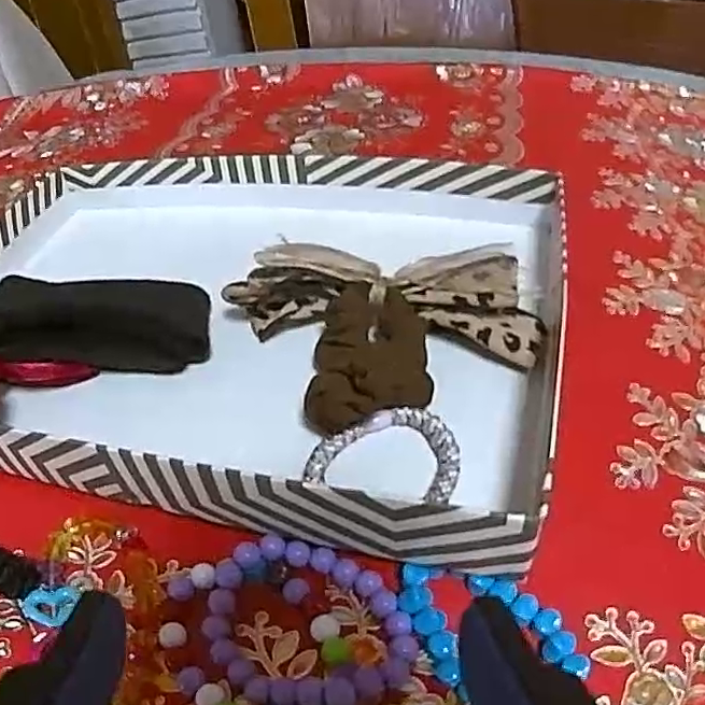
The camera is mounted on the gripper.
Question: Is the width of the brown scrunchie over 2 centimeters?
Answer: Yep.

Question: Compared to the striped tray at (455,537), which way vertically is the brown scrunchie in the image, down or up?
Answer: Up.

